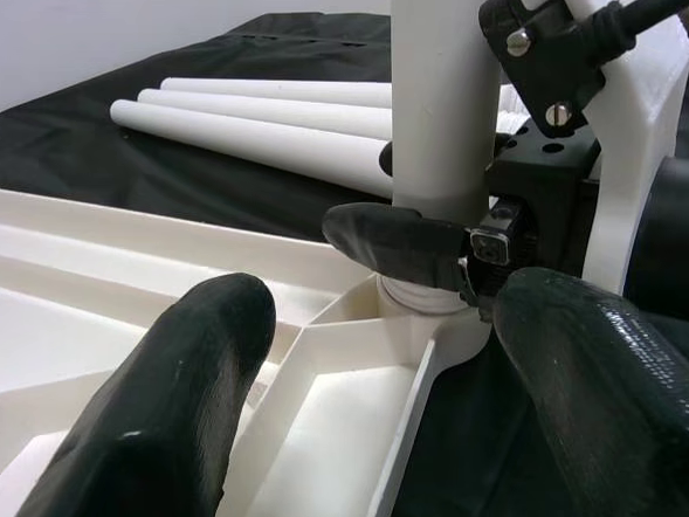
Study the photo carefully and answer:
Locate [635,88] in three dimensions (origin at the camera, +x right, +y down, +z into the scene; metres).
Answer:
(0.060, -0.035, 0.099)

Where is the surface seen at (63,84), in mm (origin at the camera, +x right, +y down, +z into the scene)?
(-340, -211, 583)

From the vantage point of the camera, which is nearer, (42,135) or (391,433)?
(391,433)

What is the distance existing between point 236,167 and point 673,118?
310 mm

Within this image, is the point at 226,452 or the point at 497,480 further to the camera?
the point at 497,480

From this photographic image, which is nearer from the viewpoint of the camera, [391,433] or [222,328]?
[222,328]

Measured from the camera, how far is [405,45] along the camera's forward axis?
0.133 metres

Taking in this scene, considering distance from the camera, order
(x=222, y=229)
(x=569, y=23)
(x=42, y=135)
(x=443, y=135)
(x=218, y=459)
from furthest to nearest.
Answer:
(x=42, y=135)
(x=222, y=229)
(x=443, y=135)
(x=569, y=23)
(x=218, y=459)

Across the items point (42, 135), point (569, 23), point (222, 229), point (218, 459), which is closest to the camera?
point (218, 459)

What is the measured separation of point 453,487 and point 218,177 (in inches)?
11.23

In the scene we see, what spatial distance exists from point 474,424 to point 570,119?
0.119 metres

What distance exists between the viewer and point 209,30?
31.58 inches

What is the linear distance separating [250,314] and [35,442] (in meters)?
0.167

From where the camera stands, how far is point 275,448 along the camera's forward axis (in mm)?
171

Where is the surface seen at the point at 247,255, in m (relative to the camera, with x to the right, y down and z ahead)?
(-0.050, -0.002, 0.249)

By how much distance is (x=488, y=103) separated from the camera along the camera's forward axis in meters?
0.138

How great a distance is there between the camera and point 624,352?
2.47 inches

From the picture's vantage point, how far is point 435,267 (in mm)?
144

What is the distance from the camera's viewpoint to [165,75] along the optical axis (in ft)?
2.073

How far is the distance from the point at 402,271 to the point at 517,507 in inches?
3.40

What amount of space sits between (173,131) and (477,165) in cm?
34.3

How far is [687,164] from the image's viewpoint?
0.118m

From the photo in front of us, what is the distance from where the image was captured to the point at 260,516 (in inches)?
6.13
